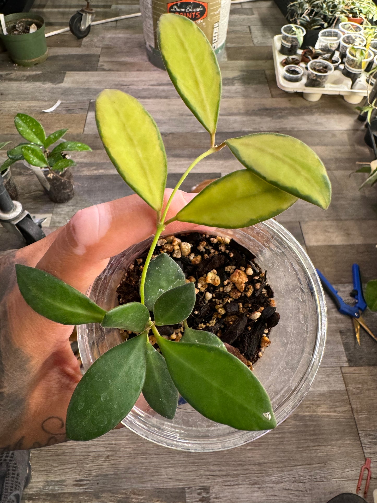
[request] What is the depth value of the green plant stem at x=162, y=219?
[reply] around 17cm
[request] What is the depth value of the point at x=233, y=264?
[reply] around 24cm
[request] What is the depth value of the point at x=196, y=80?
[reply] around 16cm
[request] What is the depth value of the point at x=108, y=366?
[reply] around 17cm
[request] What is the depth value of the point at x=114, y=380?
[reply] around 17cm
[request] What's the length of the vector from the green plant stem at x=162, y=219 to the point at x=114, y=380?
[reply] around 6cm
